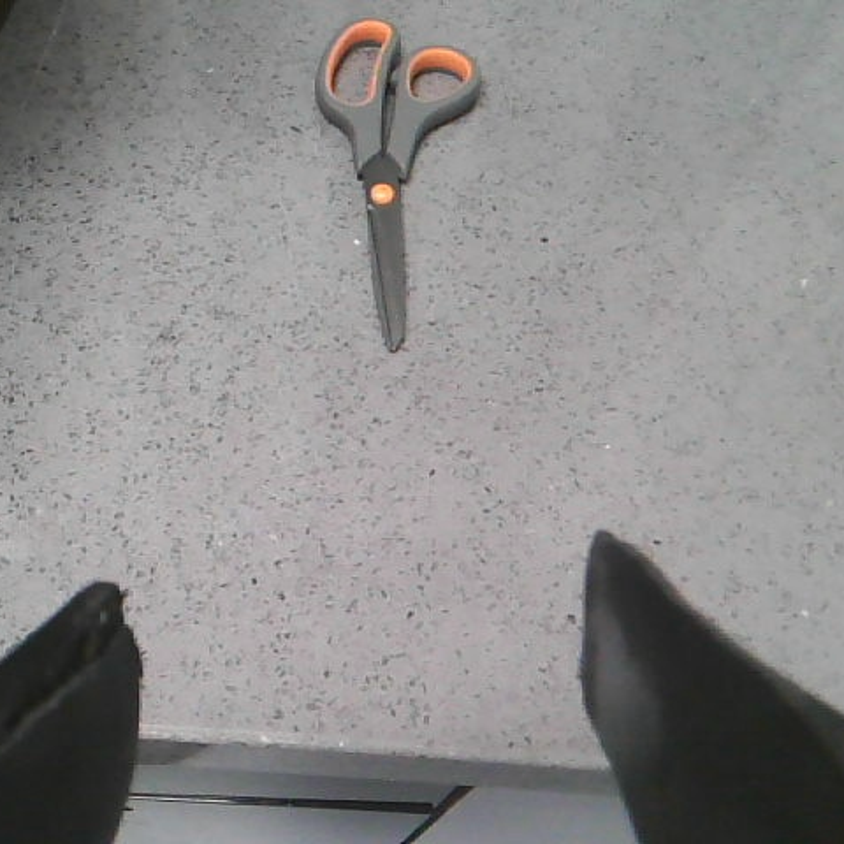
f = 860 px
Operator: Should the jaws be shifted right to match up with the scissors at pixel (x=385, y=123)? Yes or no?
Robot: yes
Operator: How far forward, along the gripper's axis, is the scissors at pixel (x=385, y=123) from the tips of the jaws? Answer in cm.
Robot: about 32.7 cm
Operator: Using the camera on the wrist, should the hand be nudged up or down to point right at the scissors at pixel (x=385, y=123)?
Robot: up
